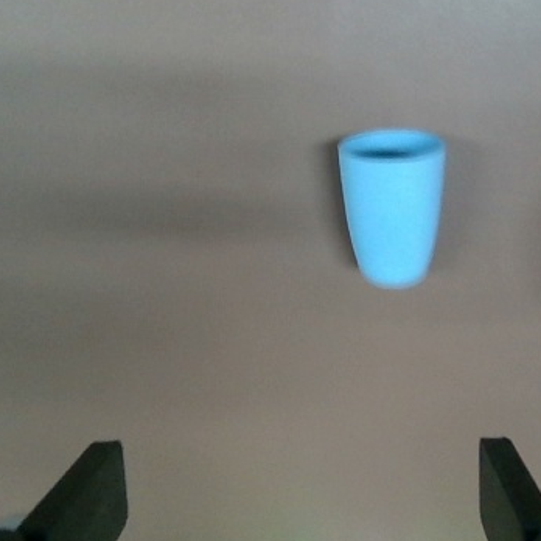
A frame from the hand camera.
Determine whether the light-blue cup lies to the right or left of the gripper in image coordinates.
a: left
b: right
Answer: b
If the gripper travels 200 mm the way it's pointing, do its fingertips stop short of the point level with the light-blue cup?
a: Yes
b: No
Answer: a
